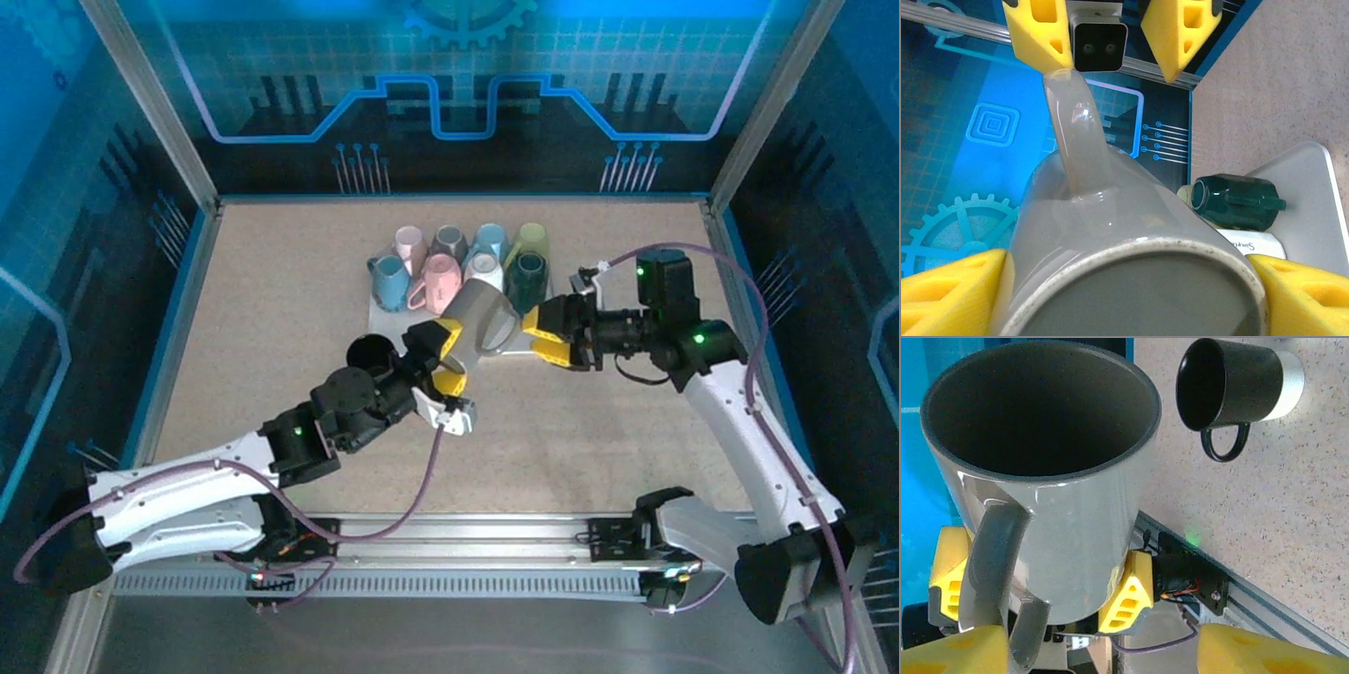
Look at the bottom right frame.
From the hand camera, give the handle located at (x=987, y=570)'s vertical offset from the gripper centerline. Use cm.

Up 1.7 centimeters

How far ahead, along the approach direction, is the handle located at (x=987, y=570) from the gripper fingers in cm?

0.7 centimeters

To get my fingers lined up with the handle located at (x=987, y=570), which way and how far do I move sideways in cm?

Left 3.0 centimeters

